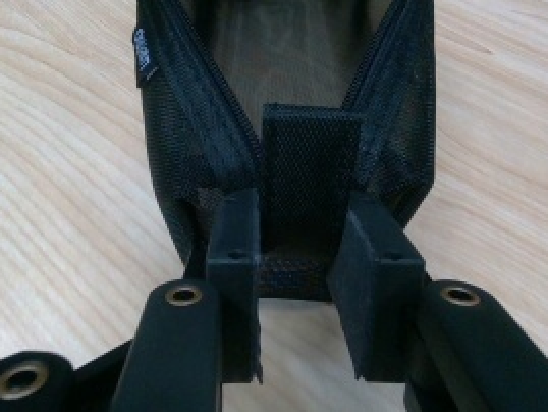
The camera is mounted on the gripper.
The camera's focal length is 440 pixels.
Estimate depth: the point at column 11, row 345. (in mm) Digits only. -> 136
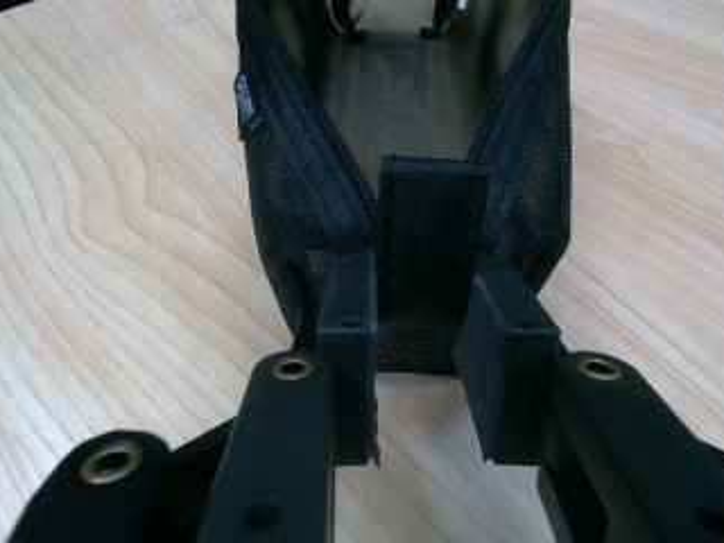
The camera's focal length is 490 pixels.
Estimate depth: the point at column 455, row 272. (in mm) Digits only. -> 90
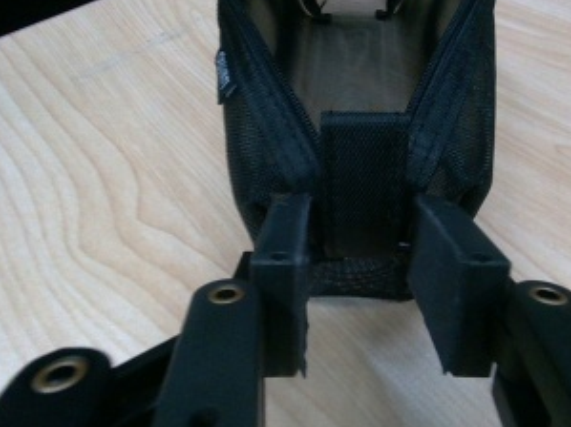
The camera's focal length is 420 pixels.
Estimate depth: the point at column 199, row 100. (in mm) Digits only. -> 227
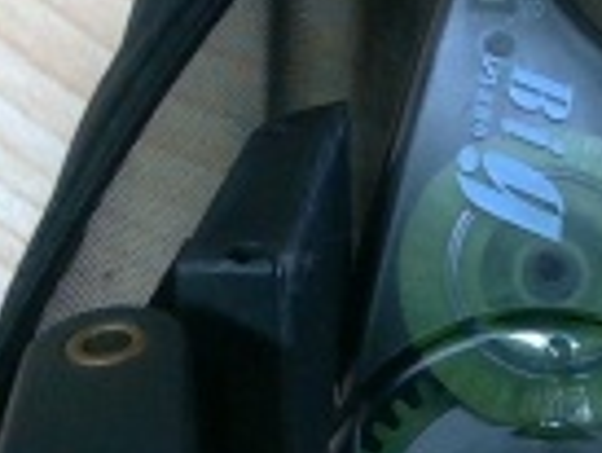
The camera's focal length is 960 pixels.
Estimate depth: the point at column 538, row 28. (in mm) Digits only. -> 88
